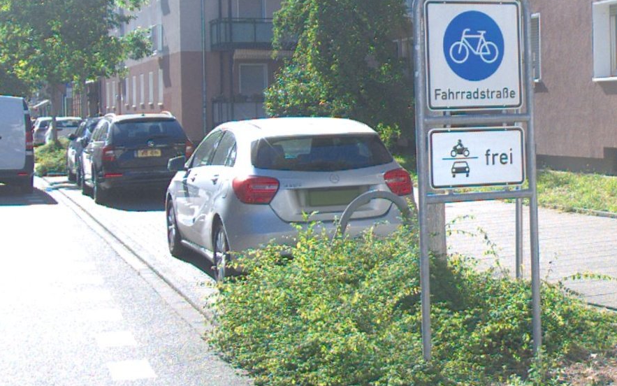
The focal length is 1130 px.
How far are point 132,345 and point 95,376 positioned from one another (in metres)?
1.06

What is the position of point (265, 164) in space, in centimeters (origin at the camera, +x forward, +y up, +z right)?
(962, 23, -36)

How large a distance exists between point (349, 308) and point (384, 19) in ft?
63.3

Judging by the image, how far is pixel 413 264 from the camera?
7101 mm

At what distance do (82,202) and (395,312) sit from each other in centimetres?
1468

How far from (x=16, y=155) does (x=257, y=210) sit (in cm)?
1392

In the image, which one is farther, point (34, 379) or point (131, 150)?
point (131, 150)

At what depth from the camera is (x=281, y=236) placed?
9442 millimetres

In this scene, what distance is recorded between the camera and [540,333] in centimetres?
664

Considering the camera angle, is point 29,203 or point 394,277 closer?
point 394,277

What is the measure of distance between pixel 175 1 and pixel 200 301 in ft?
120

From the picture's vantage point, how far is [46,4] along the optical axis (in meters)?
29.8

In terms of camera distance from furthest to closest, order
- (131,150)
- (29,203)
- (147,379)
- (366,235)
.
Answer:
(29,203)
(131,150)
(366,235)
(147,379)

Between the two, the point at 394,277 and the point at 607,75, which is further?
the point at 607,75

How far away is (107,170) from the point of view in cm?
1946

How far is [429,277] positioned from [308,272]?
1.06 metres

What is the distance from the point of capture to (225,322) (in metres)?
8.26

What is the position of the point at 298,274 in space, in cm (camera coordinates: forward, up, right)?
(793, -54, -7)

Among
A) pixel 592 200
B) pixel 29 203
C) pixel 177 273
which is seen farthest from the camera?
pixel 29 203

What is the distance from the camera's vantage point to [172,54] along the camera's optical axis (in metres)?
46.2

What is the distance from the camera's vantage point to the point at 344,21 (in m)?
25.5

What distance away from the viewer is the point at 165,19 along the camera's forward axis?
1875 inches

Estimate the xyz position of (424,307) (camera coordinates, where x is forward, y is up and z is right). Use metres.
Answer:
(6.77, -0.65, 0.69)
